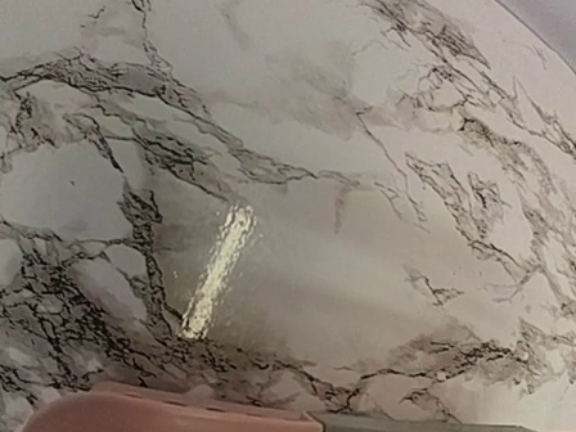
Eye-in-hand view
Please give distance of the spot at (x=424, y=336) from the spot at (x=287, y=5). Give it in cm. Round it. The distance is about 17 cm.
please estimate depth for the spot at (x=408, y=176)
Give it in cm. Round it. About 21 cm from the camera.
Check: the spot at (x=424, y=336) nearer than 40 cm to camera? yes
